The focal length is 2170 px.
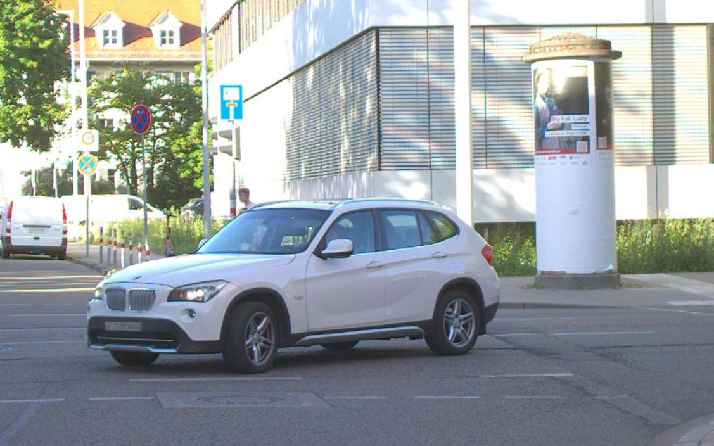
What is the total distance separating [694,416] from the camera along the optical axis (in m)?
15.9

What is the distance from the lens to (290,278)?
1935 cm

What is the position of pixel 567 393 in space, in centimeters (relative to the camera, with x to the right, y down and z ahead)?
(171, 137, 1759)

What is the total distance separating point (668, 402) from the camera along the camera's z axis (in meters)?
16.9

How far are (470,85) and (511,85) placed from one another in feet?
2.98

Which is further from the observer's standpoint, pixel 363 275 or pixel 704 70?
pixel 704 70

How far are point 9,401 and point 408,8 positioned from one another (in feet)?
102

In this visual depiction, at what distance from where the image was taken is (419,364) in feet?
66.4

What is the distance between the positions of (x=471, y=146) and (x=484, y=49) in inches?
173

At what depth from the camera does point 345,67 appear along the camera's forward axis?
182 ft

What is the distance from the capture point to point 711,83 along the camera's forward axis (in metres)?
48.1

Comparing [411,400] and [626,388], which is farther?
[626,388]

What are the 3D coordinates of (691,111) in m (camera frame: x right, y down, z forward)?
(7.35, -2.42, 47.97)

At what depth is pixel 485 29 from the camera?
4326cm

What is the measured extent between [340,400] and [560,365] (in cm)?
355

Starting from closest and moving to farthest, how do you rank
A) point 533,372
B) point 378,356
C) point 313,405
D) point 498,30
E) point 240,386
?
point 313,405 < point 240,386 < point 533,372 < point 378,356 < point 498,30

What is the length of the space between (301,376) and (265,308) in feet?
2.22

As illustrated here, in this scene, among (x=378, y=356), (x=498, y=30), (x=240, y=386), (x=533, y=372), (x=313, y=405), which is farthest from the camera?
(x=498, y=30)

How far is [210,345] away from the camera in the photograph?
1909 cm

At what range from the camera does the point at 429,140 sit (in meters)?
47.2

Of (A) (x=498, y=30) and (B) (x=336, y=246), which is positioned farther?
(A) (x=498, y=30)

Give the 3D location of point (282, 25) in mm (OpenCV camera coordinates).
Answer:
(-2447, -6469, 71597)

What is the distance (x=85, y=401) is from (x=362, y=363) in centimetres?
428
